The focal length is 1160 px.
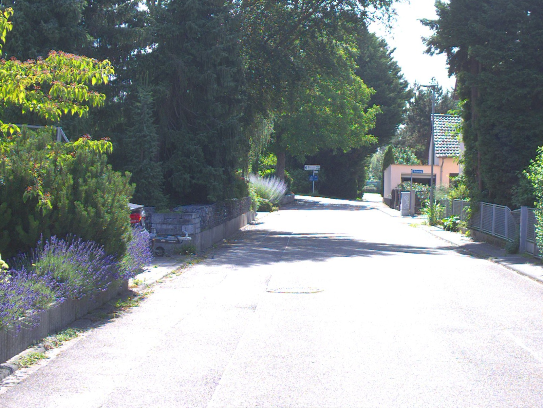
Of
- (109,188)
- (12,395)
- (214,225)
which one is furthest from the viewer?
(214,225)

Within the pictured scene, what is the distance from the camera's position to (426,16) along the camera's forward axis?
3322 centimetres

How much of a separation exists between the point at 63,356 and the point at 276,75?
24.3m

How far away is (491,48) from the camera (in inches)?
1223

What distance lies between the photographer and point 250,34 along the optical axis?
29.4m

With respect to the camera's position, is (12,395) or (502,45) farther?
(502,45)

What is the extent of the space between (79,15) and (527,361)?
16.5 m

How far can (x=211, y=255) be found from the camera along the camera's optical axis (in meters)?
22.0

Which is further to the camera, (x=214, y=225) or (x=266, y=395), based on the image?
(x=214, y=225)

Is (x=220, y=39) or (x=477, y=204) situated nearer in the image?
(x=220, y=39)

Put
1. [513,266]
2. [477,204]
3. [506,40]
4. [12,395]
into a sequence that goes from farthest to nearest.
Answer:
[477,204] → [506,40] → [513,266] → [12,395]

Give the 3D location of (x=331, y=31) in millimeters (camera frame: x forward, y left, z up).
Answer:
(33296, -1726, 4901)

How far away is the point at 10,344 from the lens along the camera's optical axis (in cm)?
915

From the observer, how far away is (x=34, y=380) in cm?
854

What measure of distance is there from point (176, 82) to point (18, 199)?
15.7 m

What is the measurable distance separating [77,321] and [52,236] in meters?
1.02

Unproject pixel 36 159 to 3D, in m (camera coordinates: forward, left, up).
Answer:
(12.48, 2.52, 0.47)

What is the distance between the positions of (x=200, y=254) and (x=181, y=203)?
19.7 ft

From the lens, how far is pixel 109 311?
12595mm

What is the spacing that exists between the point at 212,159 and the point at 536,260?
8637 mm

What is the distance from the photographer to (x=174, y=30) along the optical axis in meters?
27.8

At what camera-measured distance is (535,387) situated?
865cm

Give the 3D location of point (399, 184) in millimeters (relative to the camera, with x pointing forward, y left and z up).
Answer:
(73656, -8099, 1208)
